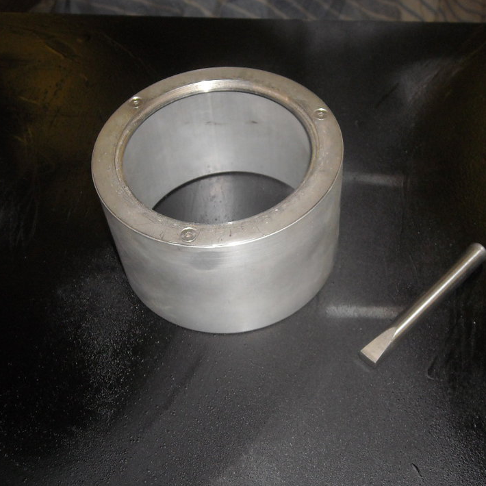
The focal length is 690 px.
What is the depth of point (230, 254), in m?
0.328
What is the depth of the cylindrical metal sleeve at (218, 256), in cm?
36.5
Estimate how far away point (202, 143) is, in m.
0.328
